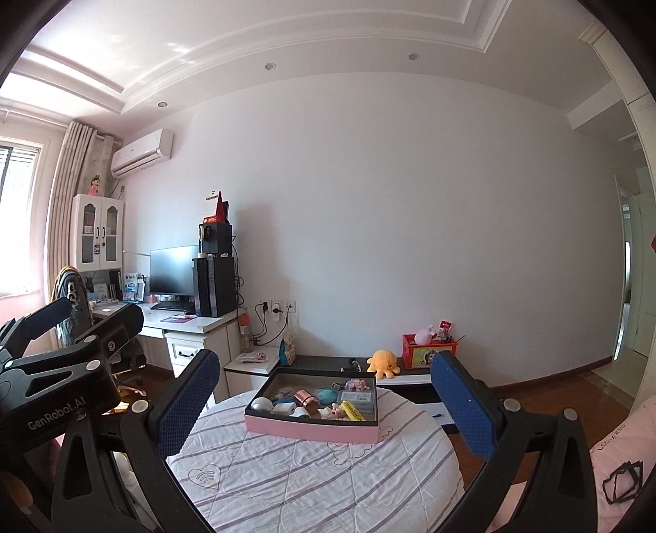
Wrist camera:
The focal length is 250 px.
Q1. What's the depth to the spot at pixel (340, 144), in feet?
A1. 5.2 feet

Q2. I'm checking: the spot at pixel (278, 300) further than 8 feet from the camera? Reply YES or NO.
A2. NO

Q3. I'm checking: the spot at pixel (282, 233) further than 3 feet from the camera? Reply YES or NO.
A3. YES

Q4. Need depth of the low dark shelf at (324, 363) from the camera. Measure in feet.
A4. 5.2 feet

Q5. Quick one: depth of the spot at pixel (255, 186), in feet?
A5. 5.6 feet

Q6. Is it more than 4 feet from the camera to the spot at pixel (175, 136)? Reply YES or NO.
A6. YES

